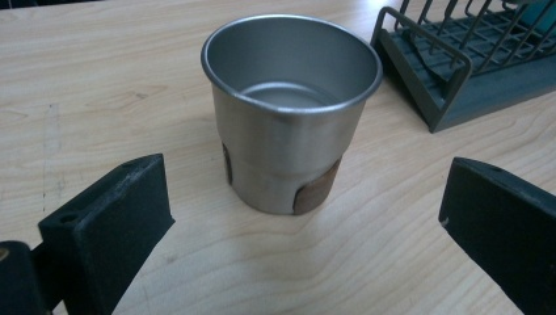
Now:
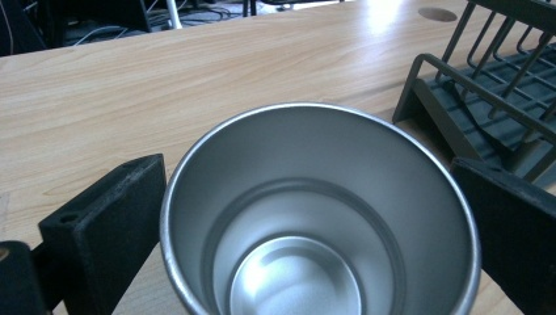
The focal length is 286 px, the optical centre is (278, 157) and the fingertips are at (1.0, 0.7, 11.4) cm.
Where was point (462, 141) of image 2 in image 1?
[412, 76]
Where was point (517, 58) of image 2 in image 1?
[463, 19]
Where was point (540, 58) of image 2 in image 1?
[481, 19]
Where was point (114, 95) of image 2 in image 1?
[133, 40]
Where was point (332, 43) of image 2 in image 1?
[324, 9]
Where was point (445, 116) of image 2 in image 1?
[401, 57]
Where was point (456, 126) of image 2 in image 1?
[409, 65]
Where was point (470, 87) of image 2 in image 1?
[416, 31]
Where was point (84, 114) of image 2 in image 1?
[110, 53]
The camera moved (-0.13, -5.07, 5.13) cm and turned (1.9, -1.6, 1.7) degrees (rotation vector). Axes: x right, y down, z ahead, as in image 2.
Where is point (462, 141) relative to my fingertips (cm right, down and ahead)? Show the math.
In image 1: (412, 76)
Lens distortion: small
Corrected for the turn = (412, 76) rotated by (-1.9, 1.6, -1.7) degrees = (418, 81)
Parallax in y = 81 − 141 = -60 px
Pixels from centre = 81 − 157 = -76 px
Depth = (focal length × move down − pixels from centre × move ahead) / parallax = (286 × (-5.07) − (-76) × 5.13) / (-60) = (-1450.02 − (-389.88)) / (-60) = -1060.14 / (-60) = 17.7 cm
Right of the camera = (x − centre x) × depth / focal length = (462 − 278) × 17.7 / 286 = 11.4 cm
Down from the camera = (y − centre y) × depth / focal length = (141 − 157) × 17.7 / 286 = -1.0 cm
Offset = (right, down, depth) − fingertips = (11.4, -1.0, 17.7) − (1.0, 0.7, 11.4) = (10.4, -1.7, 6.3) cm
Would closing now pinch that exact spot? no
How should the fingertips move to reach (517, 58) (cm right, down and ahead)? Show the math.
In image 1: (463, 19)
Lens distortion: small
Corrected for the turn = (463, 19) rotated by (-1.9, 1.6, -1.7) degrees = (467, 23)
Parallax in x = 467 − 517 = -50 px
Pixels from centre = 467 − 278 = 189 px
Depth = (focal length × move right − pixels from centre × move ahead) / parallax = (286 × (-0.13) − 189 × 5.13) / (-50) = (-37.18 − 969.57) / (-50) = -1006.75 / (-50) = 20.1 cm
Right of the camera ≈ 17.0 cm
Down from the camera ≈ -7.1 cm
Offset = (right, down, depth) − fingertips = (17.0, -7.1, 20.1) − (1.0, 0.7, 11.4) = (16.0, -7.8, 8.7) cm
Would closing now pinch that exact spot? no
